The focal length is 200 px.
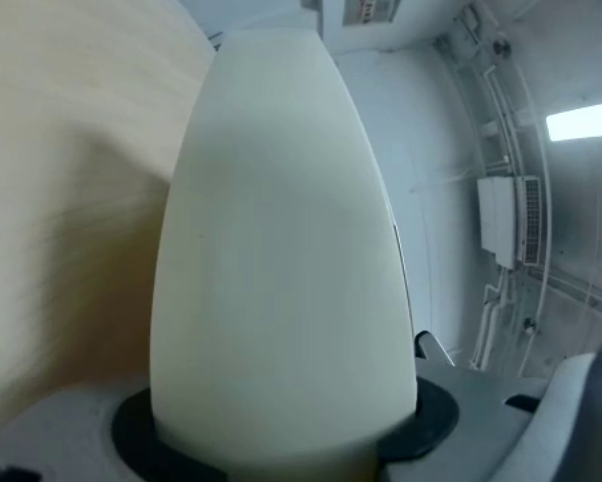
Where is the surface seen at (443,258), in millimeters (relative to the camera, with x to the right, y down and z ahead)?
(1812, 204, 2307)

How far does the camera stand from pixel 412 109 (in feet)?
6.480

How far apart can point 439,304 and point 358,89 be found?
112.85 inches

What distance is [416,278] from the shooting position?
2.370 metres

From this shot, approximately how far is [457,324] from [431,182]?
6.769ft

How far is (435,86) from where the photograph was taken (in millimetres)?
1879

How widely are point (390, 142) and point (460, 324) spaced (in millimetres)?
2699

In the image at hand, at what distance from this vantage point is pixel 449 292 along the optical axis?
2.383 m

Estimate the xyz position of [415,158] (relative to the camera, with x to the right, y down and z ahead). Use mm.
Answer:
(1321, -945, 2098)

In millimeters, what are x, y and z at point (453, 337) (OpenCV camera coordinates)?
(2344, 1427, 2500)

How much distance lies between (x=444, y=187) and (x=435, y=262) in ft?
2.997

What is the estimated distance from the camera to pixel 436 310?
2435 mm

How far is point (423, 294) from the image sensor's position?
2406 millimetres

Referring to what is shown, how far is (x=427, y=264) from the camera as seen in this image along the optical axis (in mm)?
2333

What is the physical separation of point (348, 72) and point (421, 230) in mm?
2015

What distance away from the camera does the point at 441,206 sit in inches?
86.17

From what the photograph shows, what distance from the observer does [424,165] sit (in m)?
2.107

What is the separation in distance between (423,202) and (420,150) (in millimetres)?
599
